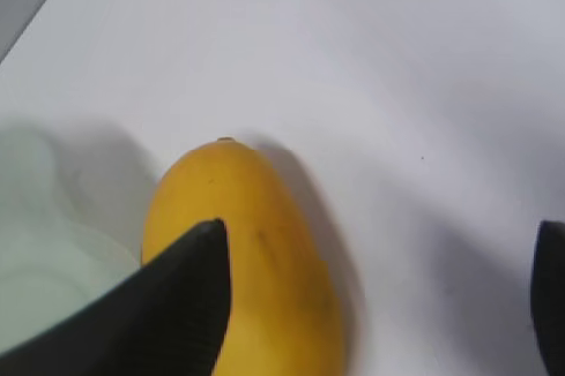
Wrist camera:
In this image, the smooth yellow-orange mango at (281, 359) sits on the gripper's left.
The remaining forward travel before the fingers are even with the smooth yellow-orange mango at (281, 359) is 1.8 inches.
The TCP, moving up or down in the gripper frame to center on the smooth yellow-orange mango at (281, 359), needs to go 2.9 inches down.
